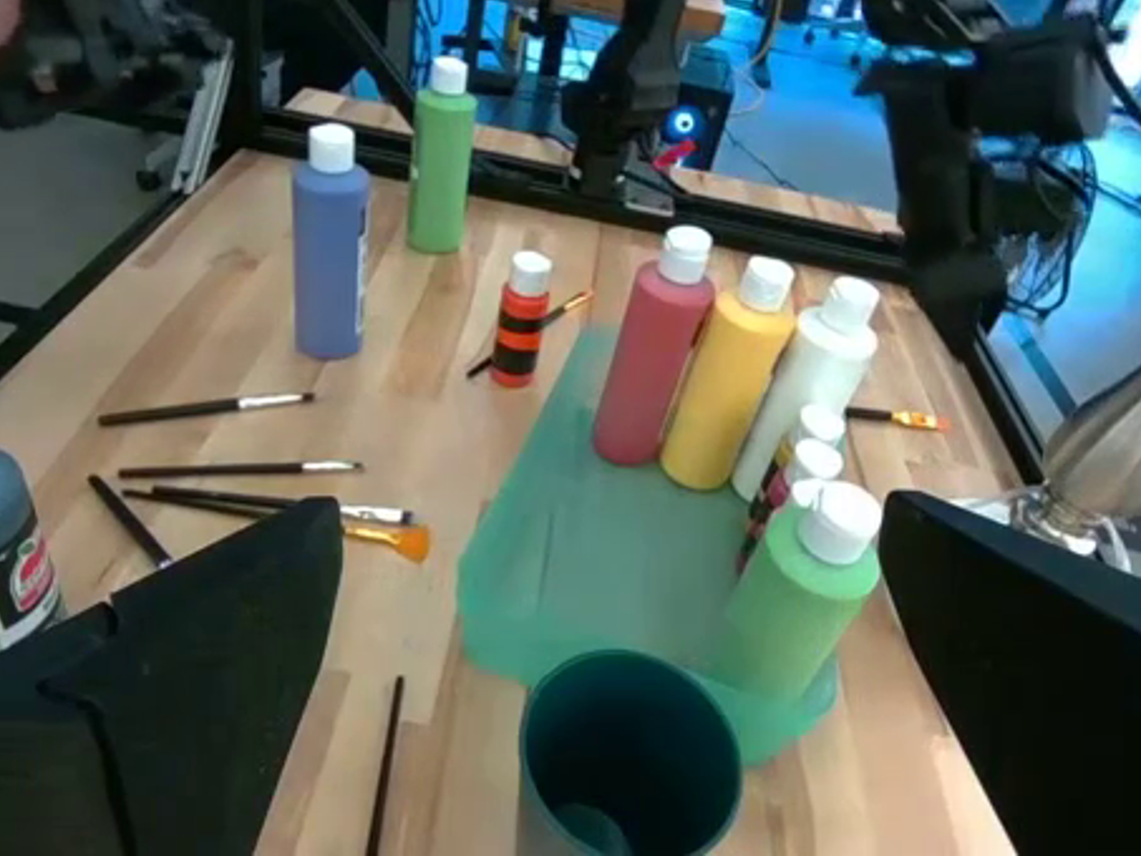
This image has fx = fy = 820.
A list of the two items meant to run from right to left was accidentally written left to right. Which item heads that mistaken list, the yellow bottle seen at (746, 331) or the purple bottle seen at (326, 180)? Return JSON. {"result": "the purple bottle"}
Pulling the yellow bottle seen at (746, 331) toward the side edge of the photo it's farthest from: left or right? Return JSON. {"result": "left"}
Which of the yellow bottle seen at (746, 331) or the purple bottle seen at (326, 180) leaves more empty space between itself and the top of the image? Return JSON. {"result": "the yellow bottle"}
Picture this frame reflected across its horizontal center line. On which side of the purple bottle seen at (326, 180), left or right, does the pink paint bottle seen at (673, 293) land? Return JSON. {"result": "right"}
